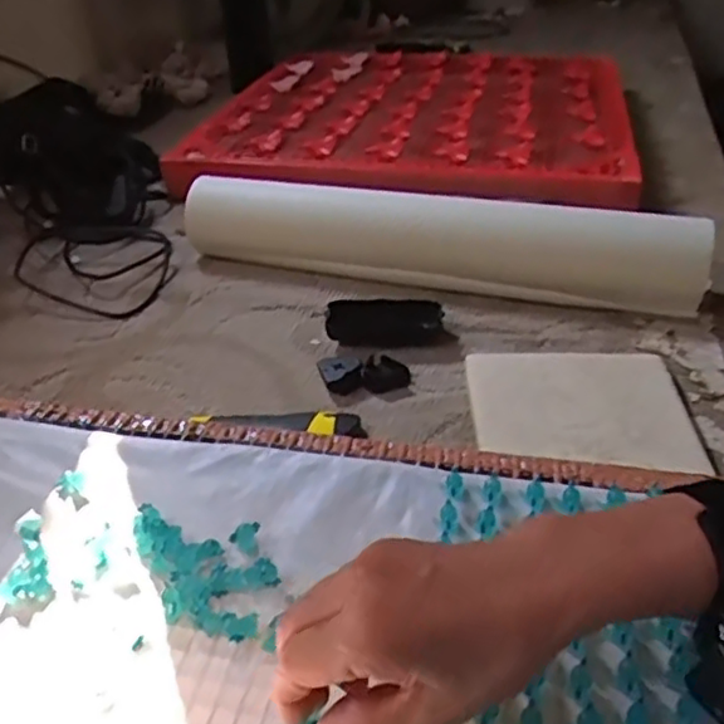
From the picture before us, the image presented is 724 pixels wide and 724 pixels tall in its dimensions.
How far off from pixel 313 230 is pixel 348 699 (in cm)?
54.2

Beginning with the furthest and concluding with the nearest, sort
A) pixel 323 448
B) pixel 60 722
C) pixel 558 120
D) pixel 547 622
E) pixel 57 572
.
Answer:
pixel 558 120, pixel 323 448, pixel 57 572, pixel 60 722, pixel 547 622

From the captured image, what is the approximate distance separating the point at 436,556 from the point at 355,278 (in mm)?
509

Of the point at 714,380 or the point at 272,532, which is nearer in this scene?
the point at 272,532

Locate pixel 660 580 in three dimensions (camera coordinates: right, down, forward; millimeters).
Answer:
(123, 90, 309)

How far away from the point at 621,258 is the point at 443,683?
54.7cm

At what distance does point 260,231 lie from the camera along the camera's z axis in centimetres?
79.2

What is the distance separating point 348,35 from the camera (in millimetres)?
1608

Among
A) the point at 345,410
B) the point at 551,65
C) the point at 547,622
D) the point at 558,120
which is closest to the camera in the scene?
the point at 547,622

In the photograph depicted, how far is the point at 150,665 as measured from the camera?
389 millimetres

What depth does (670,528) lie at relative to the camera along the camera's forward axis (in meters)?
0.321

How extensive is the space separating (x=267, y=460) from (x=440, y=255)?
34.4 centimetres

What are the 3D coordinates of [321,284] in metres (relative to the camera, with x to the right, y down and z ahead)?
(-0.043, -0.082, 0.797)

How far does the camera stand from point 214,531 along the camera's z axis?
452 mm

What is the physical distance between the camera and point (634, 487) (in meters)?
0.460

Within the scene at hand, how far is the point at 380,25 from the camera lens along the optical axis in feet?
5.251

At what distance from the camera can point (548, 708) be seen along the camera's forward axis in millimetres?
355

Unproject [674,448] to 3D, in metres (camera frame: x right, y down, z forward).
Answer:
(0.233, 0.064, 0.562)

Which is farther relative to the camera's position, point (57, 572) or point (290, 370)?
point (290, 370)

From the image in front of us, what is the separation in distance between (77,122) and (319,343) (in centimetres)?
65.5

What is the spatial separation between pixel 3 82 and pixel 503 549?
115.9cm

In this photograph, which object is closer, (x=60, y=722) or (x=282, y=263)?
(x=60, y=722)

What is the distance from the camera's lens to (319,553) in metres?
0.440
